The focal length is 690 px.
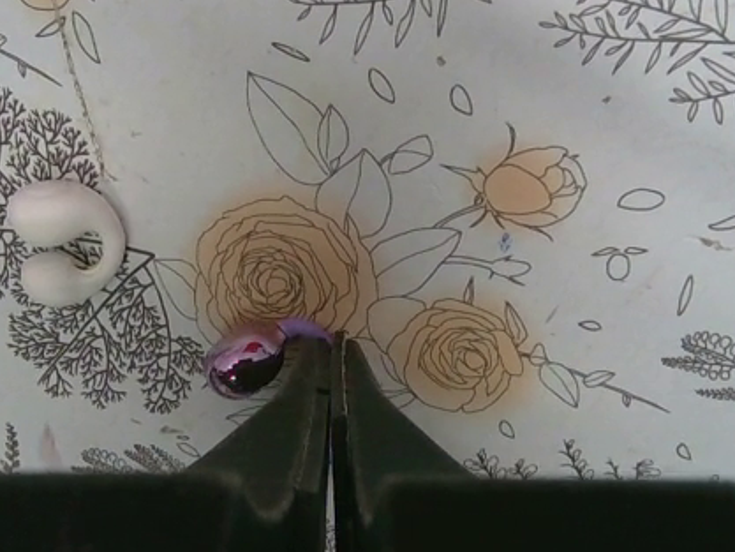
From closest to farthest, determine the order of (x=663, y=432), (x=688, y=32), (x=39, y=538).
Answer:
(x=39, y=538) < (x=688, y=32) < (x=663, y=432)

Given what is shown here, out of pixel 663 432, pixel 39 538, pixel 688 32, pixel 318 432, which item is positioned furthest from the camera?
pixel 663 432

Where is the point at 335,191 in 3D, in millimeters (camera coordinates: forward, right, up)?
(142, -7, 17)

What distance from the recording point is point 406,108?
0.442ft

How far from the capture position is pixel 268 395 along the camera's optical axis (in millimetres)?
159

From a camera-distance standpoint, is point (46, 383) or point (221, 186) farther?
point (46, 383)

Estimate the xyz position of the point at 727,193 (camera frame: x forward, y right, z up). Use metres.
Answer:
(0.133, 0.068, 0.016)

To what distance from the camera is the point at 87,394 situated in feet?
0.54

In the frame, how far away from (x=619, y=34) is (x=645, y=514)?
0.11 meters

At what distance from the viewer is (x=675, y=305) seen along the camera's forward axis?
141 millimetres

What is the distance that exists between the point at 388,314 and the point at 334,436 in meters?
0.05

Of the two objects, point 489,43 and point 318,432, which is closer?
point 318,432

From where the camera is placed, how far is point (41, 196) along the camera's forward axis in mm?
137

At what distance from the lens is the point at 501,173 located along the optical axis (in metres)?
0.14

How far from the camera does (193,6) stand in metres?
0.13

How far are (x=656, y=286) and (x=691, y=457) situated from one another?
41 mm

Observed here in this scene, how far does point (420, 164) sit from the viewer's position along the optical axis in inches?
5.44

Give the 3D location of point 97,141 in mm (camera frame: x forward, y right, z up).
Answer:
(144, -57, 28)

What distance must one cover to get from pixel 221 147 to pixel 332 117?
24mm

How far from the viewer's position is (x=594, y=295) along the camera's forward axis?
142 mm

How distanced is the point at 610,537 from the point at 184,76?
127mm

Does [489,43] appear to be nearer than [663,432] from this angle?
Yes

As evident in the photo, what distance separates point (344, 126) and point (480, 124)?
2.6 centimetres
